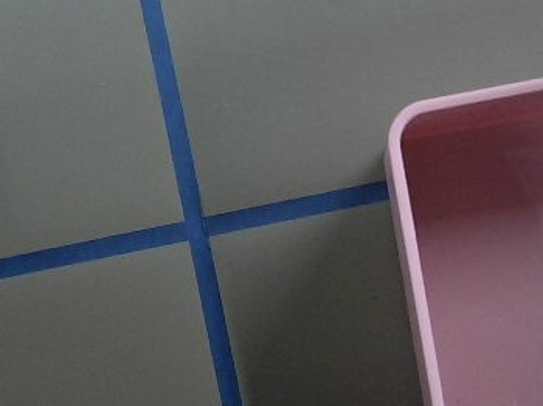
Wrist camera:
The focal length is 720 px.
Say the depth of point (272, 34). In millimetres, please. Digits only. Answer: 347
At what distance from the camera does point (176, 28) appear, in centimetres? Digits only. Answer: 34.9
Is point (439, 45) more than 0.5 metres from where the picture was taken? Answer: No.
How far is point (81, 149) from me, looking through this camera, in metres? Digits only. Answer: 0.355
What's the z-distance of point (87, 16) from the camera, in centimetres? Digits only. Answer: 35.1
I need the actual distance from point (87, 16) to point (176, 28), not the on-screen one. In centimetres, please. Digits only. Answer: 4.4
